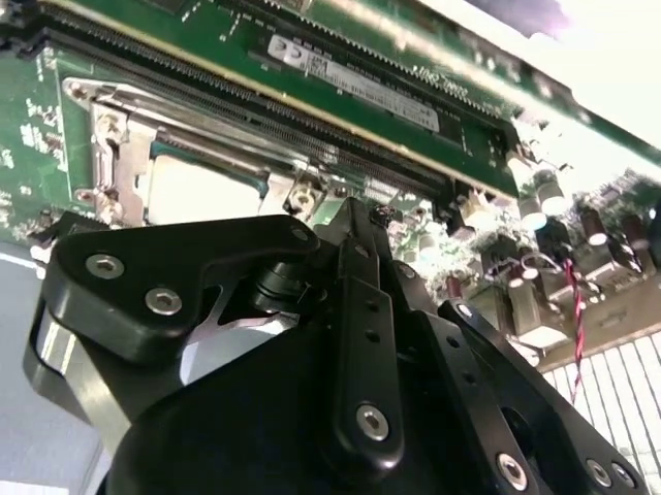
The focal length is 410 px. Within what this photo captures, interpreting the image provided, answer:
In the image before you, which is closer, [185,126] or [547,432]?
[547,432]

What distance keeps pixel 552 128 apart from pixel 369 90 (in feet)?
0.207

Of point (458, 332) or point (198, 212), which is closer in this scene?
point (458, 332)

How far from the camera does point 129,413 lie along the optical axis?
0.202ft

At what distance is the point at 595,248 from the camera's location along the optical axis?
15.8cm

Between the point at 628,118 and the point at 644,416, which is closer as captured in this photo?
the point at 628,118

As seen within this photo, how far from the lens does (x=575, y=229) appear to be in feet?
0.519

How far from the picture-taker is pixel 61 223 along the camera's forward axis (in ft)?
0.595

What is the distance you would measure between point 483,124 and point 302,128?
0.056 metres

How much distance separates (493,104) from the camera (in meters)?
0.121

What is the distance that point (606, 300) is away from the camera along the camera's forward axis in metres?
0.165

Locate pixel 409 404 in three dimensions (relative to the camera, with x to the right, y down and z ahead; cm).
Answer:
(1.6, 3.1, 7.9)

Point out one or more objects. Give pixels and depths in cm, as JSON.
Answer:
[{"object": "cpu", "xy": [197, 190], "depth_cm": 15.1}]

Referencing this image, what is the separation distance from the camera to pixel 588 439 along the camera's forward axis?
8.3 centimetres

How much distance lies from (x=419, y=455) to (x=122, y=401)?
49mm

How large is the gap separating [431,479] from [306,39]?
4.00 inches

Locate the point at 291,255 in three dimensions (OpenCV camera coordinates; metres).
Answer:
(-0.009, 0.002, 0.103)

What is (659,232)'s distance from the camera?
0.148 meters
